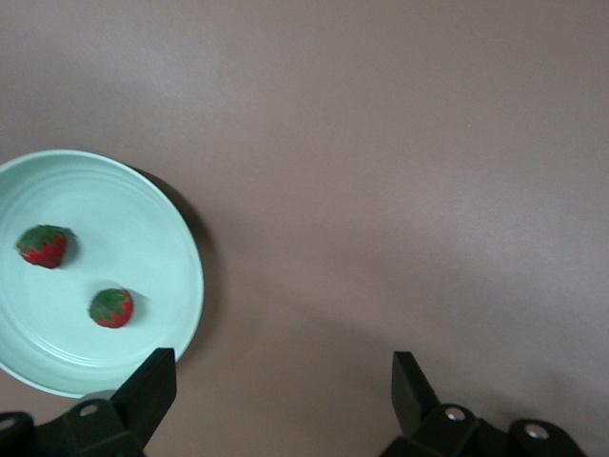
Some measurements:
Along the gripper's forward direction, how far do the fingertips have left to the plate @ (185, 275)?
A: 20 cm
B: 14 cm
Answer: B
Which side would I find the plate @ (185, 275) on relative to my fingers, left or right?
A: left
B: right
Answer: A
